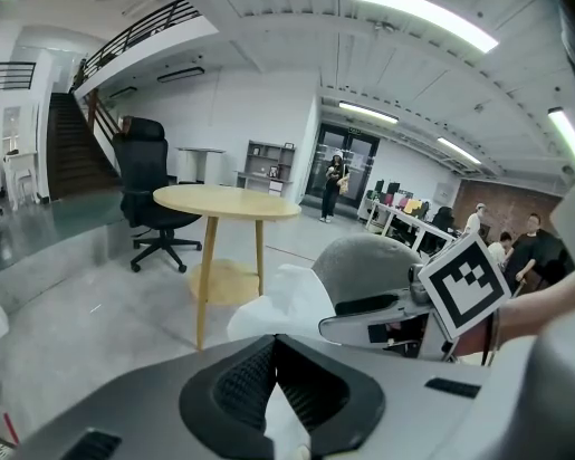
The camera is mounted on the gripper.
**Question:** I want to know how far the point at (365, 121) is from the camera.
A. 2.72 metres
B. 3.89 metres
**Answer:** B.

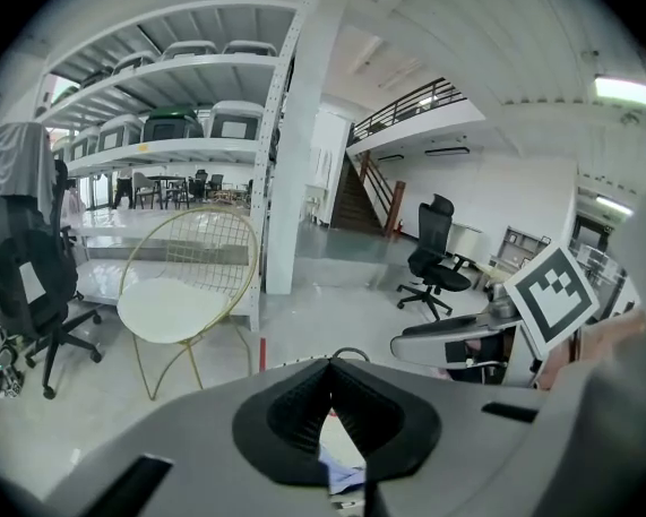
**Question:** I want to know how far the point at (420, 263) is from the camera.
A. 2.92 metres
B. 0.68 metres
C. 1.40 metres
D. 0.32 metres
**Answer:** C.

